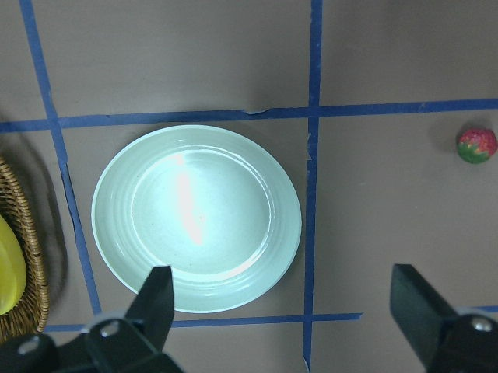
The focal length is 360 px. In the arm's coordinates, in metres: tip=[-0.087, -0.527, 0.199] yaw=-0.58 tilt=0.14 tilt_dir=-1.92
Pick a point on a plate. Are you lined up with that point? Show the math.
Plate: pixel (194, 200)
Where the gripper would land: (265, 161)
Gap right in the picture ≈ -0.069 m
Gap up in the picture ≈ -0.042 m
Picture right, in the arm's axes = (cos(yaw), sin(yaw)) = (cos(-0.58), sin(-0.58)) = (0.836, -0.548)
Picture up, in the arm's axes = (-sin(yaw), cos(yaw)) = (0.548, 0.836)
Move = gap right * picture right + gap up * picture up = -0.069 * (0.836, -0.548) + (-0.042) * (0.548, 0.836) = (-0.081, 0.003) m
Goal = tip + move = (-0.087, -0.527) + (-0.081, 0.003) = (-0.168, -0.524) m
Distance to move = sqrt((-0.081)^2 + 0.003^2) = 0.081 m
Lined up (within 0.02 m)? 0.081 >= 0.02, so no
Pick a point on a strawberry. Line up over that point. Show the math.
Strawberry: pixel (478, 144)
Where the gripper would land: (265, 161)
Gap right in the picture ≈ 0.188 m
Gap up in the picture ≈ 0.013 m
Picture right, in the arm's axes = (cos(yaw), sin(yaw)) = (cos(-0.58), sin(-0.58)) = (0.836, -0.548)
Picture up, in the arm's axes = (-sin(yaw), cos(yaw)) = (0.548, 0.836)
Move = gap right * picture right + gap up * picture up = 0.188 * (0.836, -0.548) + 0.013 * (0.548, 0.836) = (0.164, -0.092) m
Goal = tip + move = (-0.087, -0.527) + (0.164, -0.092) = (0.077, -0.619) m
Distance to move = sqrt(0.164^2 + (-0.092)^2) = 0.188 m
Already lined up (within 0.02 m)? 0.188 >= 0.02, so no
